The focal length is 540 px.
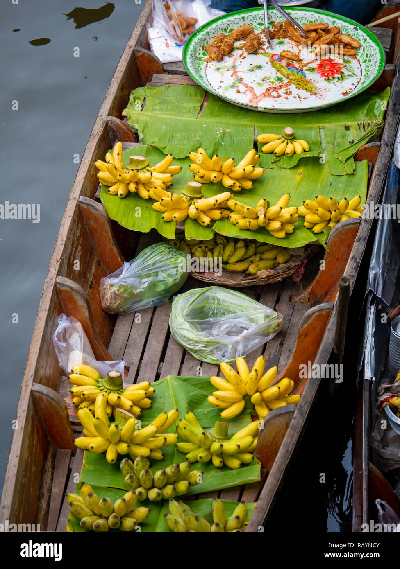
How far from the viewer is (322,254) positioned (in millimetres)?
4441

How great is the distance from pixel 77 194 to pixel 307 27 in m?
2.83

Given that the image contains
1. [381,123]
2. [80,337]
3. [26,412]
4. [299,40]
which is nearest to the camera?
[26,412]

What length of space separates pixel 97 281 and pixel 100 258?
0.20 m

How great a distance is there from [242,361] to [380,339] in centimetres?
94

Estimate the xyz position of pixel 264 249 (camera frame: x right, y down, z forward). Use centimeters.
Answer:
(49, -26, 416)

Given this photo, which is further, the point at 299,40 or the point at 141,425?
the point at 299,40

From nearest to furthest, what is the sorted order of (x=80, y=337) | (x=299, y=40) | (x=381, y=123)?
(x=80, y=337) < (x=381, y=123) < (x=299, y=40)

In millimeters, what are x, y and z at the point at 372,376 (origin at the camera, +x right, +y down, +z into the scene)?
(1059, 565, 3338)

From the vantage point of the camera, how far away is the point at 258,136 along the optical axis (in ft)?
14.3

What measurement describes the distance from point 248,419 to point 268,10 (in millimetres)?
4015

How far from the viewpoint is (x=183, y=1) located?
221 inches

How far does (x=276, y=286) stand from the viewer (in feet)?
14.2

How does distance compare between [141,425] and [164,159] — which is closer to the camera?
[141,425]

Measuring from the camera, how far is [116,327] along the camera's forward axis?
4172mm

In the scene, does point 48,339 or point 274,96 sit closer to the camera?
point 48,339

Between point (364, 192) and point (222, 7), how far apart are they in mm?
2881

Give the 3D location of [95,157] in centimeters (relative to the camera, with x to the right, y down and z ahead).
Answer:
(-82, -99, 426)

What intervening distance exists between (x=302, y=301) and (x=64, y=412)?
1943mm

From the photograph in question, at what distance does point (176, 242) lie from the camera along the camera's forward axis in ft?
14.1

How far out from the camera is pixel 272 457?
315 cm

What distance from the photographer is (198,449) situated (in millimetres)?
3156

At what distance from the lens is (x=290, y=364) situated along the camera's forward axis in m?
3.58
